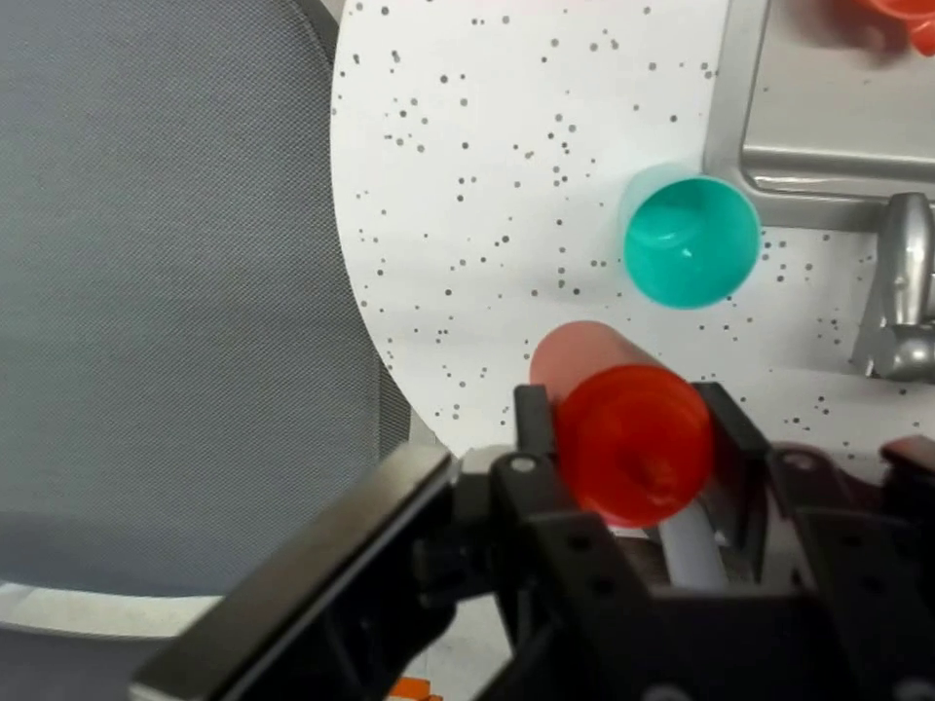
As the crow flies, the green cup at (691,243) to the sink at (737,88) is 8 cm.
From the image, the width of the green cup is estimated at 5 cm.
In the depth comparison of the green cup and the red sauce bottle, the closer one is the red sauce bottle.
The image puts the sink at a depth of 29 cm.
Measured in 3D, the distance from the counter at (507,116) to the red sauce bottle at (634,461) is 20 cm.
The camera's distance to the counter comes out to 31 cm.
